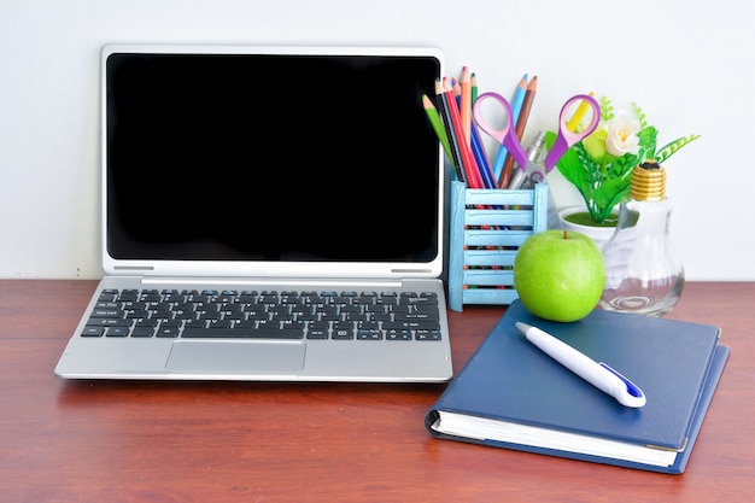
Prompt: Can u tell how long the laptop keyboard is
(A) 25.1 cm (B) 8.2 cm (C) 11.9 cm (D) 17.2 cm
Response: A

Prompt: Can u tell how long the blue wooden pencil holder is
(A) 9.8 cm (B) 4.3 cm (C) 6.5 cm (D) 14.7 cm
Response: A

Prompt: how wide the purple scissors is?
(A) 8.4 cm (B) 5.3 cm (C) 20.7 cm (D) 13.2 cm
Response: A

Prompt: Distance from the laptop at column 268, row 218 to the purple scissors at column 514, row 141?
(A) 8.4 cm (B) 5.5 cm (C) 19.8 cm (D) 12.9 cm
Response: C

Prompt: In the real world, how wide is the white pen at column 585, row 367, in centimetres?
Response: 1.4 cm

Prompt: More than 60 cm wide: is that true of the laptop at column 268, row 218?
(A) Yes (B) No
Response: B

